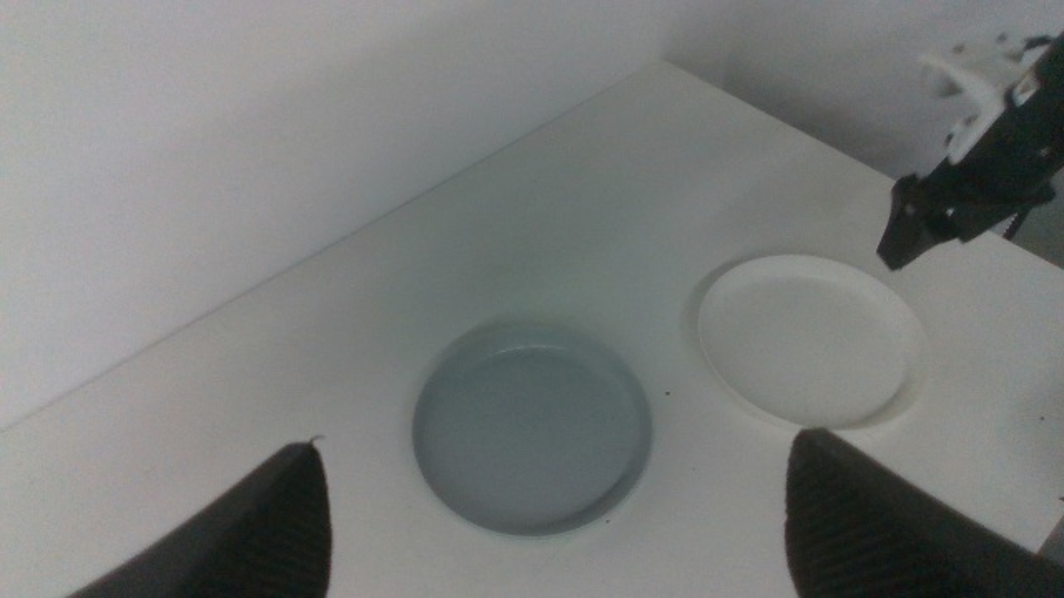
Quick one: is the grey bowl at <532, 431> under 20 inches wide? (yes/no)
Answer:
Yes
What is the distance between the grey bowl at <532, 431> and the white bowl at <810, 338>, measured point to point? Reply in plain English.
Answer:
Measured in 3D, the distance from the grey bowl at <532, 431> to the white bowl at <810, 338> is 9.8 inches.
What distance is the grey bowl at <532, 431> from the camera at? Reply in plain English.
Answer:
The grey bowl at <532, 431> sits 23.3 inches from the camera.
